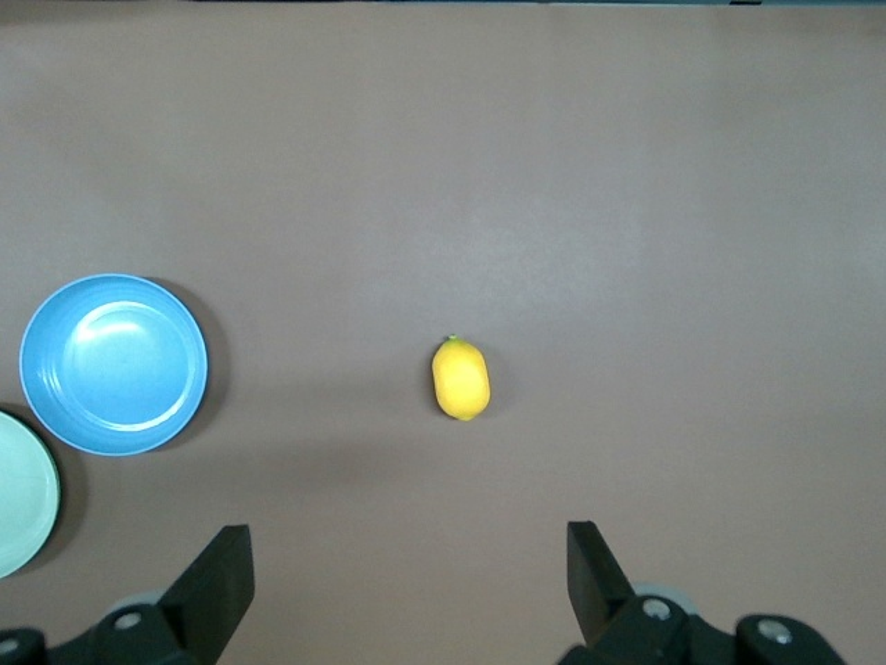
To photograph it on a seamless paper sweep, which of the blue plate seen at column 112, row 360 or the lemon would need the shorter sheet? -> The lemon.
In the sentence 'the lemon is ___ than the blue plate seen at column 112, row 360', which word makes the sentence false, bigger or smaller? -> Bigger.
